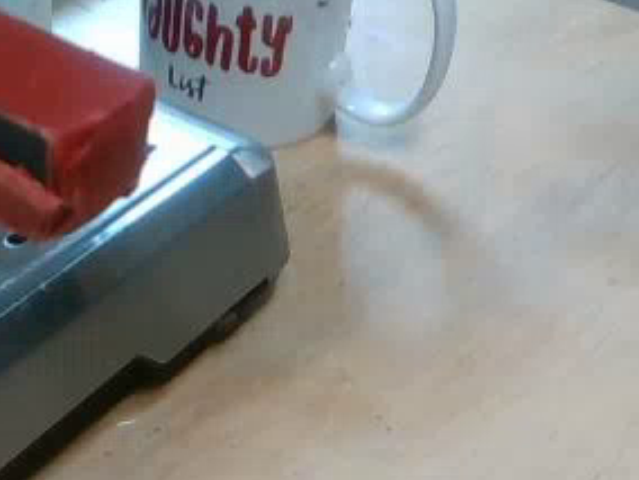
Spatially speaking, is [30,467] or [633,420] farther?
[633,420]

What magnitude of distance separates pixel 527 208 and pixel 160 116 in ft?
0.51

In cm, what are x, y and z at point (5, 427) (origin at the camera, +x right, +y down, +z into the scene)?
(-8.1, 4.8, 34.4)

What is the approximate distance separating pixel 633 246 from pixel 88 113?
14.85 inches

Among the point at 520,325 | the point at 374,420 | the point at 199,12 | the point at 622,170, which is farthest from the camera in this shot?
the point at 622,170

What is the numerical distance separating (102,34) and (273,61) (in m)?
0.12

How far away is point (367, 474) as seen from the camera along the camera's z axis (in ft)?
1.28

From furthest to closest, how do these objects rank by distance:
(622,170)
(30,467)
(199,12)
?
(622,170), (199,12), (30,467)

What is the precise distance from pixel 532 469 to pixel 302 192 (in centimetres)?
15.5

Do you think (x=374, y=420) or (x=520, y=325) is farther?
(x=520, y=325)

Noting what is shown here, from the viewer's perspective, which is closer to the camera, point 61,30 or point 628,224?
point 628,224

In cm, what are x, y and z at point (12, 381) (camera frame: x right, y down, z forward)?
(-7.8, 3.6, 34.2)

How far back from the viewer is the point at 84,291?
1.185 feet

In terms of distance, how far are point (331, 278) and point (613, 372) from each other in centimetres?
9.7

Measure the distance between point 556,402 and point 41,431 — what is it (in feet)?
0.54

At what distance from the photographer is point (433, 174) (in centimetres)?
53.1

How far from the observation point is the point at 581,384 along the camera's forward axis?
0.44 metres

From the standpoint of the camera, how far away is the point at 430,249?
1.606ft

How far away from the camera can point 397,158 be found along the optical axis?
1.763 ft

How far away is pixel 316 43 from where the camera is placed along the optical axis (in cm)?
51.3

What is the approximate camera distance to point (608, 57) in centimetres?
63.2

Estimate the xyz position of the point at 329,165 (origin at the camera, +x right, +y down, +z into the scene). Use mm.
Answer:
(4, -28, 528)

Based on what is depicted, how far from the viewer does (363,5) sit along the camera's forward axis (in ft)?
2.13
